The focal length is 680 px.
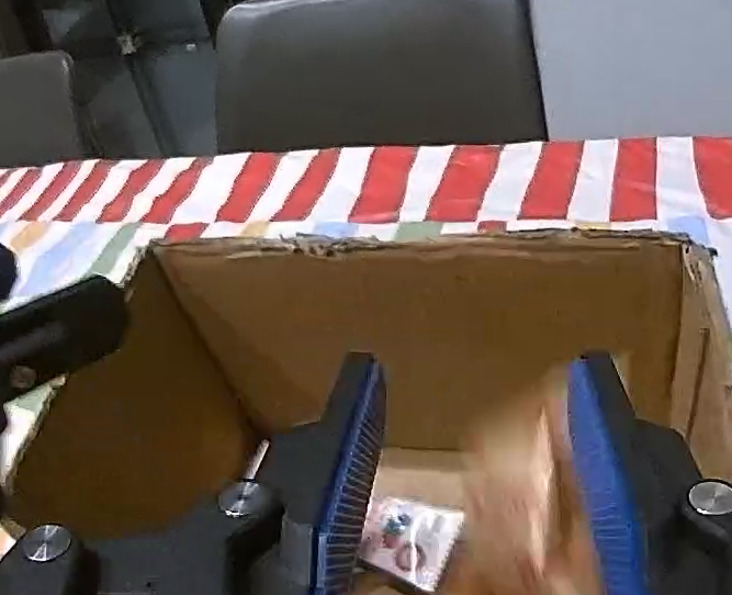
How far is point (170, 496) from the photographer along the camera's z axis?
301 millimetres

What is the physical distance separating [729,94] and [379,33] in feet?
2.948

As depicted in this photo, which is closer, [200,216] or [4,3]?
[200,216]

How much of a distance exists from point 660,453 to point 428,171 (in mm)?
495

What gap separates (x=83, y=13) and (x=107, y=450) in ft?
5.879

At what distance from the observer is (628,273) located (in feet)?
0.774

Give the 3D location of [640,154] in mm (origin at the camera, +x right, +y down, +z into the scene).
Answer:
(225, -115, 515)

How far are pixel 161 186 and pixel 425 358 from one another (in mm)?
451

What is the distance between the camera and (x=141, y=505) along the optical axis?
280mm

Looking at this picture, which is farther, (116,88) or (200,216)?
(116,88)

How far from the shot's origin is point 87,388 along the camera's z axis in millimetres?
253

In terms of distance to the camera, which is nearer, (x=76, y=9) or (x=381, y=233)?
(x=381, y=233)

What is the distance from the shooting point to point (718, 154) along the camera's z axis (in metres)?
0.487

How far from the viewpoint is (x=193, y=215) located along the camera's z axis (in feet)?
1.977

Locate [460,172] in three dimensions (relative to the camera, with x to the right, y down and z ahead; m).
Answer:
(0.078, -0.103, 0.554)

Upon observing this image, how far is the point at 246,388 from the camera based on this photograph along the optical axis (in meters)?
0.355

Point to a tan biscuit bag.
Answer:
(522, 520)

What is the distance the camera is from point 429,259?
0.256 metres
